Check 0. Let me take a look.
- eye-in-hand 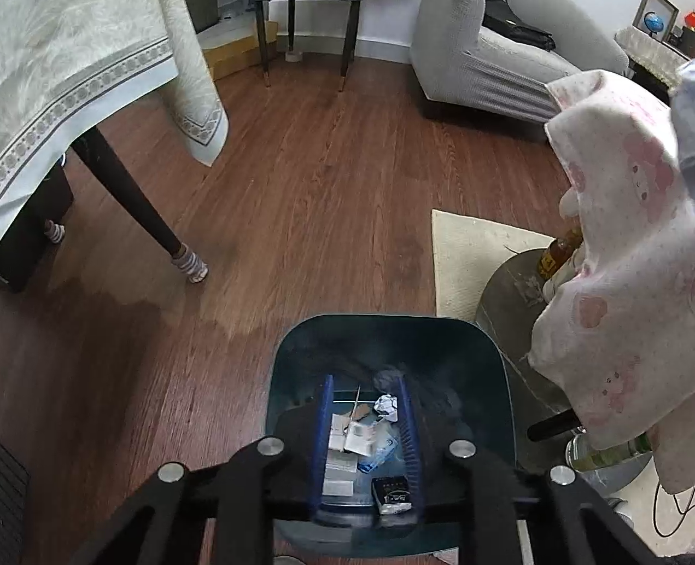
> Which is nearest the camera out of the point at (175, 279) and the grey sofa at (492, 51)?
The point at (175, 279).
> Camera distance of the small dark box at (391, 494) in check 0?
41.2 centimeters.
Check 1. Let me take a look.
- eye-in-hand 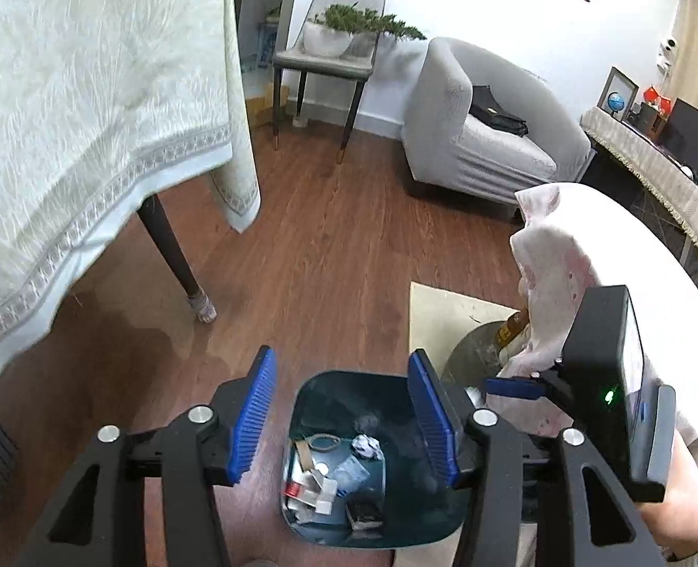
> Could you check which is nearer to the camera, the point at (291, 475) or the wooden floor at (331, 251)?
The point at (291, 475).
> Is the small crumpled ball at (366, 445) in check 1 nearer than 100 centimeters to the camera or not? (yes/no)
Yes.
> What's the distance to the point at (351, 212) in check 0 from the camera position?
78.3 centimeters.
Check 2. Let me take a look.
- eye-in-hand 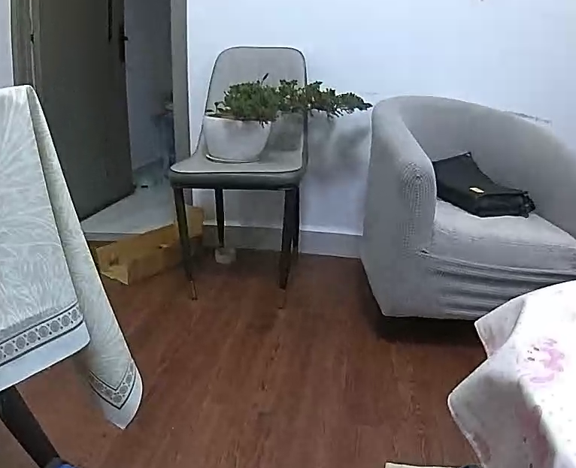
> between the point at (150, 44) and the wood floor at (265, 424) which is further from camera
The point at (150, 44).
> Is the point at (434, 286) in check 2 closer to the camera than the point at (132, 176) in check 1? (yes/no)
No.
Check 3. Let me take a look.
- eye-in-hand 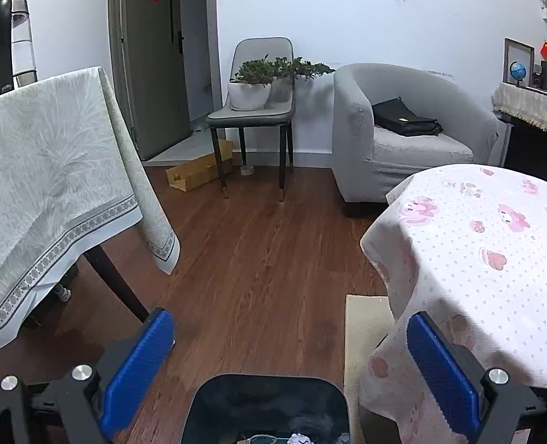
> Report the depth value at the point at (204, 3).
222.7 centimeters.
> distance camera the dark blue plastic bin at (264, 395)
42.9 centimeters.
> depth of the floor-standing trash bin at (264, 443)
50.0 centimeters.
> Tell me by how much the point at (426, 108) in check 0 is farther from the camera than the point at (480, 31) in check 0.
33.1 centimeters.
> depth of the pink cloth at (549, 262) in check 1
31.4 centimeters.
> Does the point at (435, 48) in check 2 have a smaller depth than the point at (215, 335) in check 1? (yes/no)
No.
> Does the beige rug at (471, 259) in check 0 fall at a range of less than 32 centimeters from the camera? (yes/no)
No.
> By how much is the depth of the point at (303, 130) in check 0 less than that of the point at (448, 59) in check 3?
32.5 centimeters.
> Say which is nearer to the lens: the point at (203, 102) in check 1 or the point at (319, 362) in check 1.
The point at (203, 102) in check 1.
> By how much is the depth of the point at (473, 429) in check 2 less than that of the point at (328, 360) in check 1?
36.3 centimeters.
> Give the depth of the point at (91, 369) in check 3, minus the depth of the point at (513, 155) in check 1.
-94.6 centimeters.
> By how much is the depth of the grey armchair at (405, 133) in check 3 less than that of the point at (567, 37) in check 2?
27.7 centimeters.
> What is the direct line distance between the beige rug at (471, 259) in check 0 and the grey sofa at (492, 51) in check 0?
66.7 centimeters.
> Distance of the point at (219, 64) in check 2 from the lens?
165.1 centimeters.
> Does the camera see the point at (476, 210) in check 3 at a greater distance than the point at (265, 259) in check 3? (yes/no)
No.
